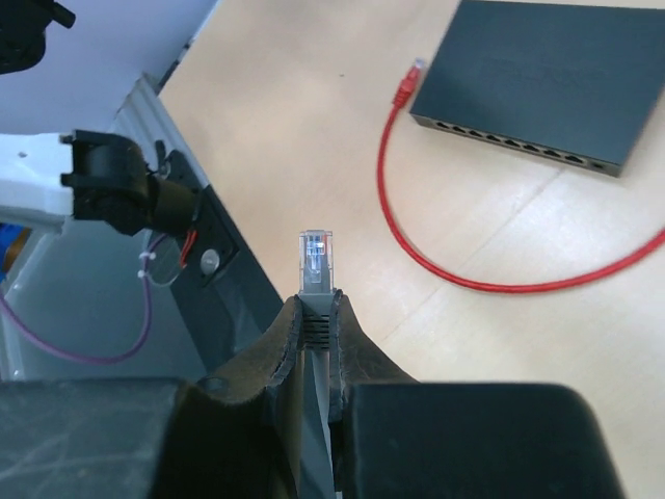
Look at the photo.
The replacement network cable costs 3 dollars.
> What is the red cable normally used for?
It is used to connect devices to a wired network.
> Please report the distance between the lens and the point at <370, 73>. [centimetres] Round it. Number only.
39
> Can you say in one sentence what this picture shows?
A robot gripper holds a network cable connector above a light tabletop, with a red cable and a dark box with a row of ports nearby.
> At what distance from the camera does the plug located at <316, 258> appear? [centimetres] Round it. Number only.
14
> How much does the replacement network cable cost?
3 dollars
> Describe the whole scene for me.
Two dark gripper fingers hold a clear-tipped network plug in the foreground. Behind them, a red cable curves across a pale tabletop near a dark, flat box with a row of ports. On the left, past the table's edge, there is part of a robot arm in black and white and a loop of purple cable.
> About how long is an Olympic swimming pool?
50 meters
